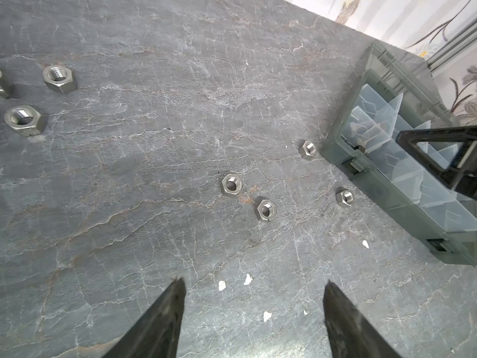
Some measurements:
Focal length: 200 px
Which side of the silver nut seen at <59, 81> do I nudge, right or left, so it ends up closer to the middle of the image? Left
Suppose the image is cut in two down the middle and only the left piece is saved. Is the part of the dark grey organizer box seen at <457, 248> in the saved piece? No
